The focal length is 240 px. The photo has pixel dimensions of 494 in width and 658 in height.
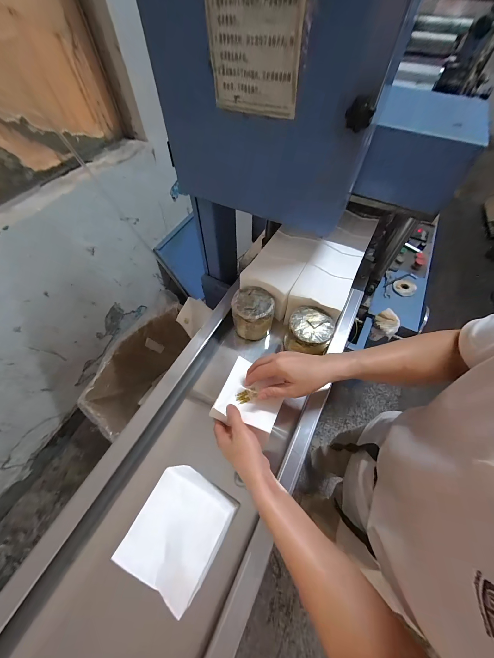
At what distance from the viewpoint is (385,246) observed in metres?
0.66

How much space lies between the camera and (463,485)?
0.788ft

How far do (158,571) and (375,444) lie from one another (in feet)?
1.33

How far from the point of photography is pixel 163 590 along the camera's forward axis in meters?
0.30

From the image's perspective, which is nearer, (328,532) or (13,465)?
(328,532)

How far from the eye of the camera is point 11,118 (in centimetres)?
74.8

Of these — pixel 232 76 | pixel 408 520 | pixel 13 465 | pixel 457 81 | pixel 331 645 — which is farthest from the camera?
pixel 457 81

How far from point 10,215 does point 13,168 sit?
0.17m

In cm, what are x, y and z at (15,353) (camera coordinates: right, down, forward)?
(-88.6, 9.3, 90.6)

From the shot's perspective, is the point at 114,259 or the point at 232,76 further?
the point at 114,259

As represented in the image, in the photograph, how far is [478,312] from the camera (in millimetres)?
2036

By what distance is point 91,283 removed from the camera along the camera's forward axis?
1080 mm

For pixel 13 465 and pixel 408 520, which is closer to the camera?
pixel 408 520

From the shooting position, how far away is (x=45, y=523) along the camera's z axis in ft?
3.80

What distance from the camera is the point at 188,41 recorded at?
37.5 cm

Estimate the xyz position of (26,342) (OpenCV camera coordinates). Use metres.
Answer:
(-0.860, 0.051, 0.926)

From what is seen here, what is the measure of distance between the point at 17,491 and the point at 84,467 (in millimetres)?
266

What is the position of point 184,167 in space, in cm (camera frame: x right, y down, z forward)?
(-14.8, -37.9, 55.8)

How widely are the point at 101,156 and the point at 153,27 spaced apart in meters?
0.76

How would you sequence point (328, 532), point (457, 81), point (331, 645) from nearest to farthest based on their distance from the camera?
1. point (331, 645)
2. point (328, 532)
3. point (457, 81)

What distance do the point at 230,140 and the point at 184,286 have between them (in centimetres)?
103.8

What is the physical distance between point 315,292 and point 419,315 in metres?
0.58

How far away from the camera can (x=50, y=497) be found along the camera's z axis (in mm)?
1205
